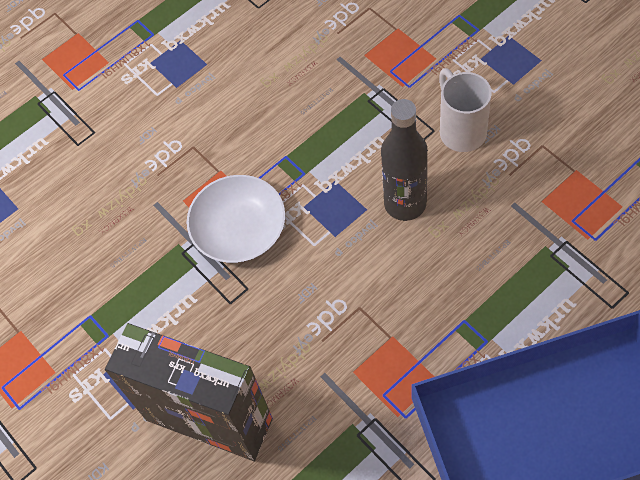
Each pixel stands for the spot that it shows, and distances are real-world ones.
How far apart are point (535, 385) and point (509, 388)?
0.108 ft

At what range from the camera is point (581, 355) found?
1.298m

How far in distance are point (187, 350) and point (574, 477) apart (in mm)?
495

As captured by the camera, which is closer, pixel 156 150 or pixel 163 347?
pixel 163 347

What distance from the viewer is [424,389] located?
4.160 feet

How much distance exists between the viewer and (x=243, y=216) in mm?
1430

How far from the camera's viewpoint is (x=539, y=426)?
126.2 cm

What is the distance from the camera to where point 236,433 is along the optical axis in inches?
45.89

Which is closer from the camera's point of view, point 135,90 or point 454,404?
point 454,404

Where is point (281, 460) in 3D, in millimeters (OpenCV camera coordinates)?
(-48, 277, 1273)

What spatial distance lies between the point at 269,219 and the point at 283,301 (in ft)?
0.409

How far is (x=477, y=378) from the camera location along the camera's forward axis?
1295 millimetres

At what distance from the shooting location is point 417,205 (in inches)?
54.33

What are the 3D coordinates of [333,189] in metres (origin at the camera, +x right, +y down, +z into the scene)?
(0.019, -0.072, 1.442)

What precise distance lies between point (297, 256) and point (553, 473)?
442mm

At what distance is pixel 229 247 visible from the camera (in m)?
1.410

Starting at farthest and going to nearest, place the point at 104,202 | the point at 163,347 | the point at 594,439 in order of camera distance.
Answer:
the point at 104,202 → the point at 594,439 → the point at 163,347
